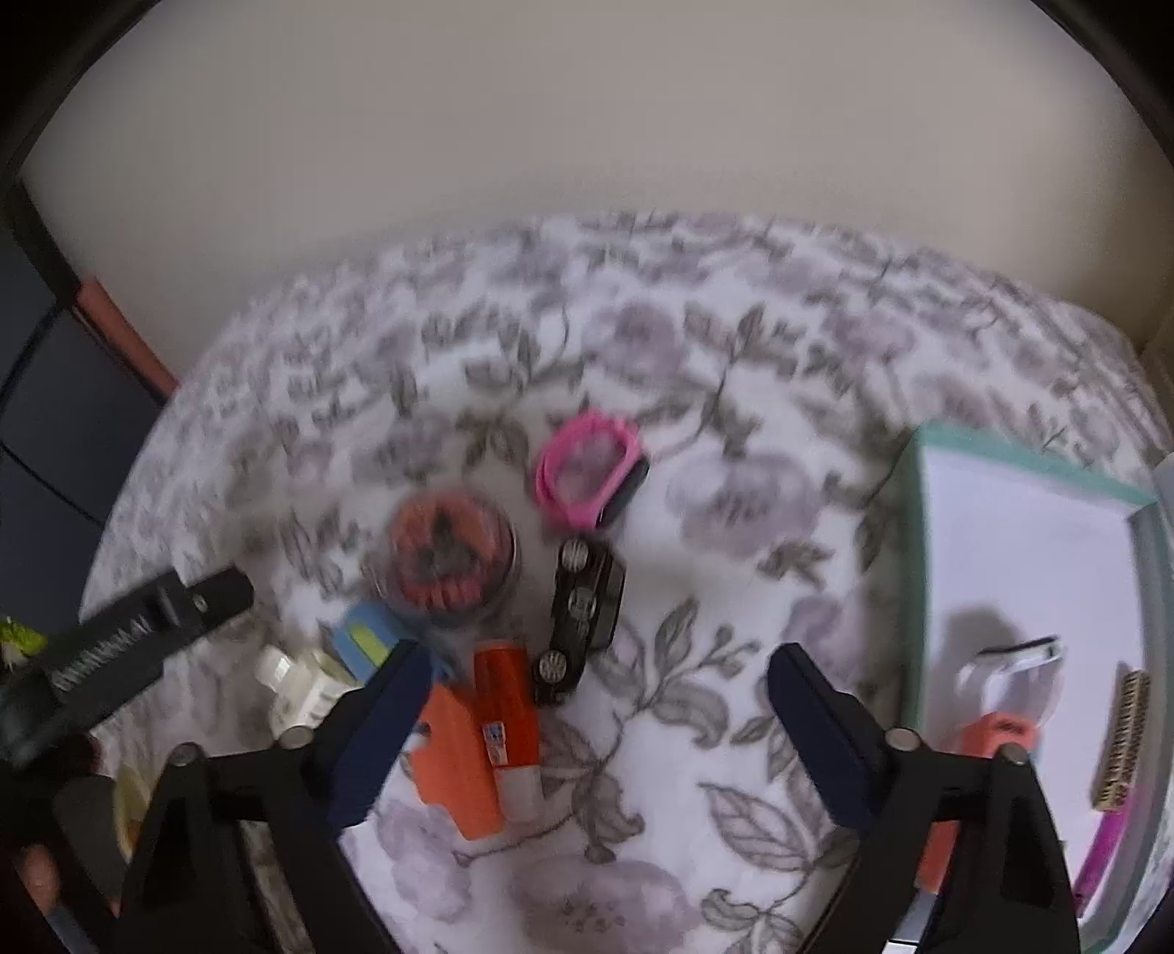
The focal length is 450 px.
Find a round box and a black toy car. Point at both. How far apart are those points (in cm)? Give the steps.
Round box: pixel (448, 562), depth: about 19.5 cm
Black toy car: pixel (584, 610), depth: about 17.1 cm
Gap across the image: about 6.3 cm
Depth gap = 19.5 - 17.1 = 2.4 cm
Total distance = sqrt(gap across the image^2 + depth gap^2) = sqrt(6.3^2 + 2.4^2) = 6.7 cm
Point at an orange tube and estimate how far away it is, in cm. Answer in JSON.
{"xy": [507, 720], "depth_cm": 16.5}
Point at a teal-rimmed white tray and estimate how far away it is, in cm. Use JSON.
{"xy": [918, 588], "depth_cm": 15.1}
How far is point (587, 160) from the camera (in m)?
0.326
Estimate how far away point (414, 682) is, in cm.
9.7
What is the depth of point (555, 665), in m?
0.159
